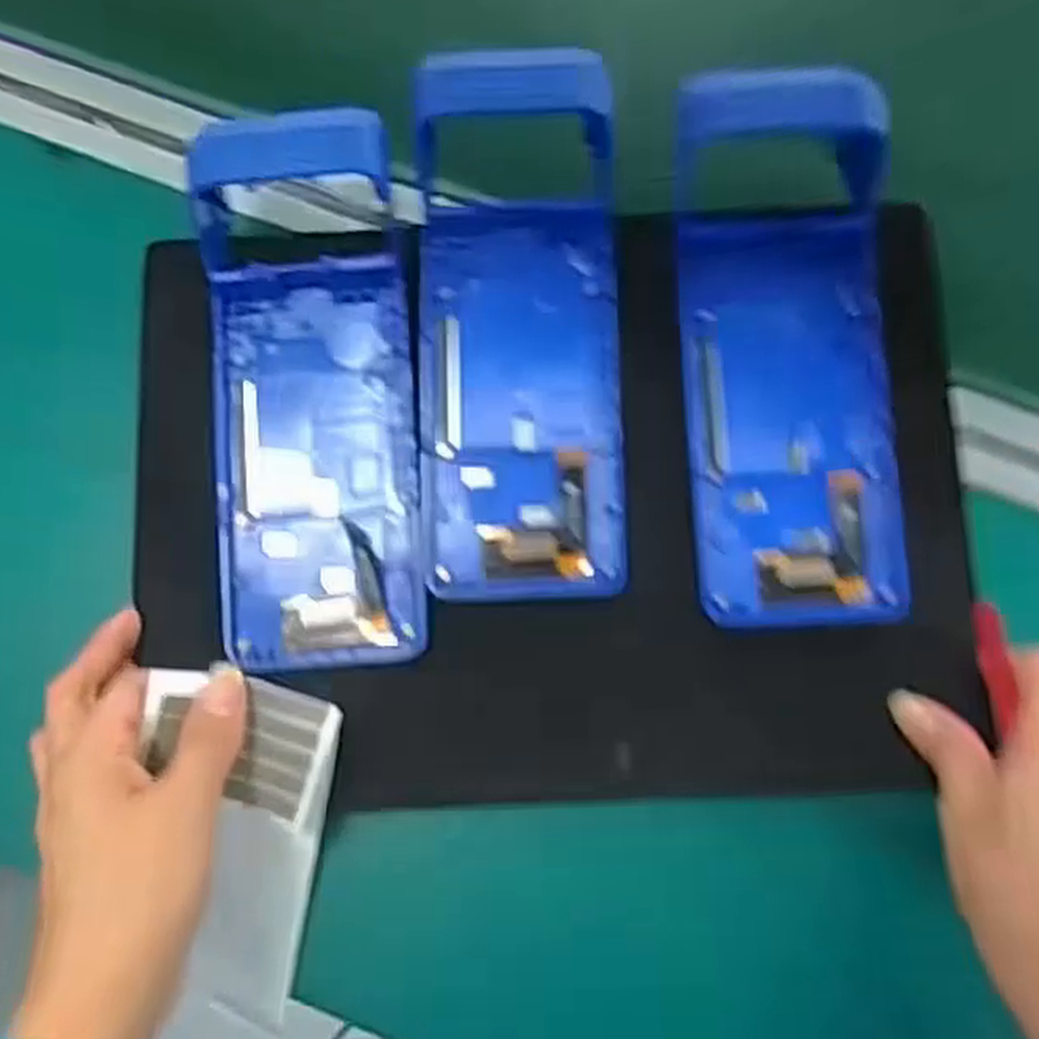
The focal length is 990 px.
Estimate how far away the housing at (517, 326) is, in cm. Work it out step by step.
Edge pixels: (511, 51), (528, 600)
Real span: about 22.8 cm
Span in pixels = sqrt((528 - 511)^2 + (600 - 51)^2) = 549 px
Distance from the camera = focal length * real span / span in pixels = 990 * 22.8 / 549 = 41.1 cm
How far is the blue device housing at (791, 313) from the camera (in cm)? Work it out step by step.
Edge pixels: (777, 70), (802, 626)
Real span: about 22.8 cm
Span in pixels = sqrt((802 - 777)^2 + (626 - 70)^2) = 557 px
Distance from the camera = focal length * real span / span in pixels = 990 * 22.8 / 557 = 40.5 cm
